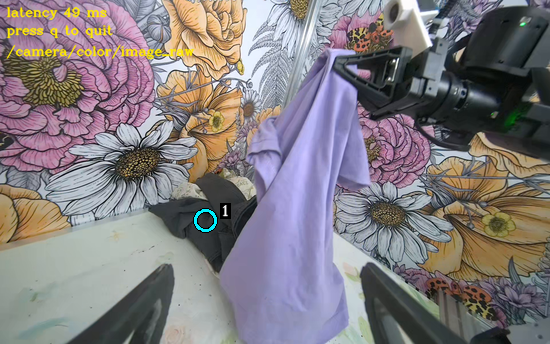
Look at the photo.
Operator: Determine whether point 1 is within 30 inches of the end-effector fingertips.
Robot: Yes.
